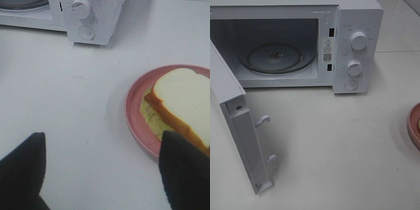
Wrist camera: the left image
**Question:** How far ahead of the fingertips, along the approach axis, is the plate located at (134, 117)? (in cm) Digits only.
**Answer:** 26.7

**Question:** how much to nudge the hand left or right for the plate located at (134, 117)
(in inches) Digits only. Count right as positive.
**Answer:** 2.4

